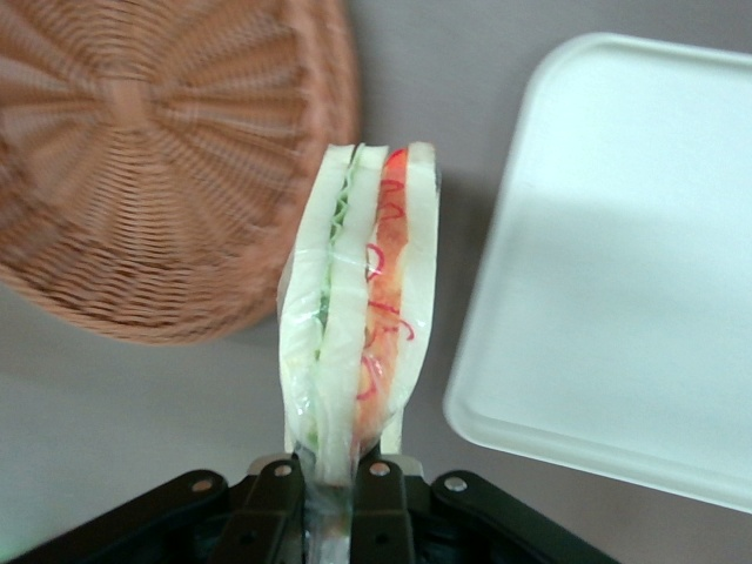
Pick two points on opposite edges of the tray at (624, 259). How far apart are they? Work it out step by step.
Actual size ~ 27.2 cm
Edges: (593, 473), (700, 49)
Apparent size = sqrt((700 - 593)**2 + (473 - 49)**2) = 437 px
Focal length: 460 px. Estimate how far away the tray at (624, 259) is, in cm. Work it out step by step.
Depth = focal length * actual size / apparent size = 460 * 27.2 / 437 = 28.6 cm
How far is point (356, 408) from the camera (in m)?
0.131
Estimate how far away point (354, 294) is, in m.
0.138
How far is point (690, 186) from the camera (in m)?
0.252
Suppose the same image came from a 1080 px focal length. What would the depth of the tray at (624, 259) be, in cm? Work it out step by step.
Depth = focal length * actual size / apparent size = 1080 * 27.2 / 437 = 67.2 cm
